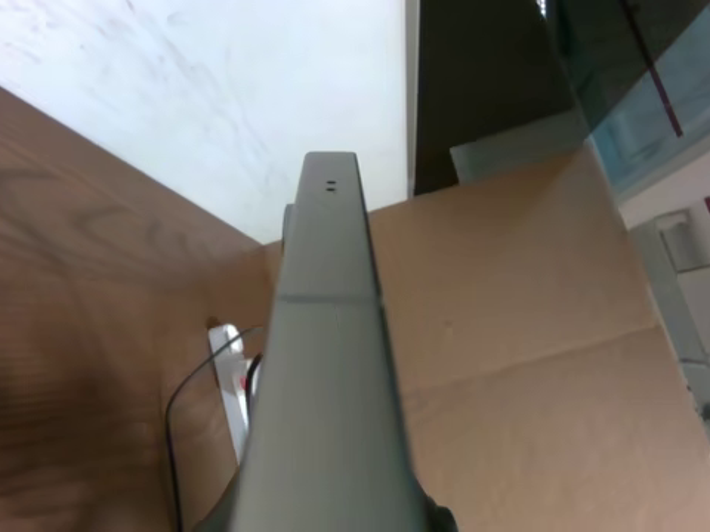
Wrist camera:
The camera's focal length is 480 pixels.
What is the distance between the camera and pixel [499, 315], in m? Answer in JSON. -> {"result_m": 1.030}
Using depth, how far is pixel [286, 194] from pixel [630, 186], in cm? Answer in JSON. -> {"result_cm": 220.3}
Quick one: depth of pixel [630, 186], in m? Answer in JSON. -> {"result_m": 2.446}
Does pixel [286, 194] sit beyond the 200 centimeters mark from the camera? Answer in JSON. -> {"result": false}
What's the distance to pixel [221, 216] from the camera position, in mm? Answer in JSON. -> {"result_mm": 864}
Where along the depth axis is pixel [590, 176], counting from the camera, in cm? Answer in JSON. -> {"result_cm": 103.4}
